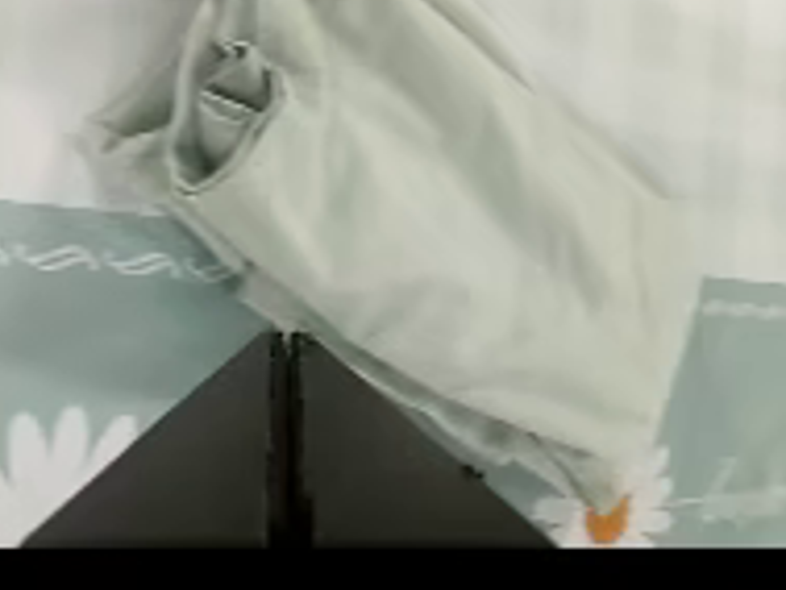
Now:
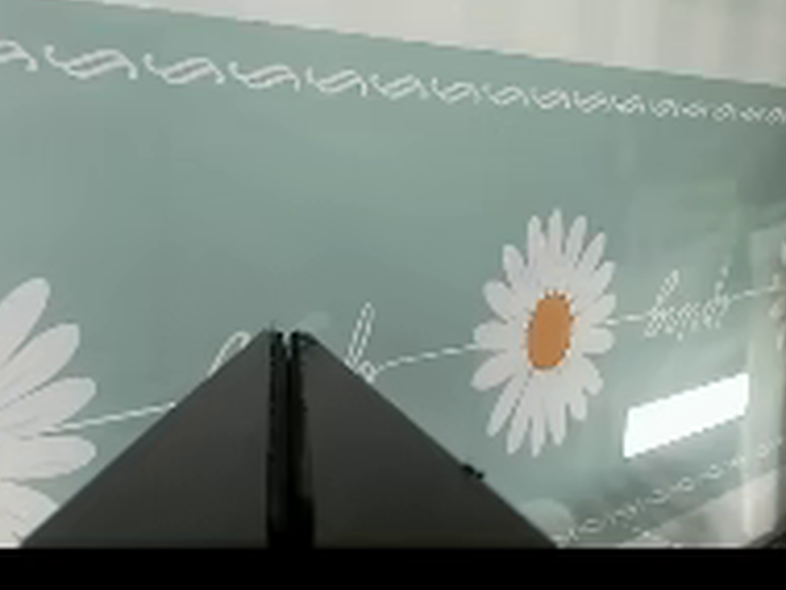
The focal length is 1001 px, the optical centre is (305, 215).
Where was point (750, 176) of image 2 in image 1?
out of view
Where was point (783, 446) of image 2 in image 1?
out of view
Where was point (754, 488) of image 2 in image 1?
out of view
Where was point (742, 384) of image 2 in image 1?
out of view
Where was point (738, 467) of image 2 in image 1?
out of view
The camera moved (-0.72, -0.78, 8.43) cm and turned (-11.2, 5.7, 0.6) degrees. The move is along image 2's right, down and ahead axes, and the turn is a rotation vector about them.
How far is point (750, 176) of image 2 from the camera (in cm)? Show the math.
In image 1: out of view, so can't triangulate
Depth ~ 61.7 cm
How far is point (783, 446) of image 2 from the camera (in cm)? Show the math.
In image 1: out of view, so can't triangulate
Depth ~ 69.8 cm
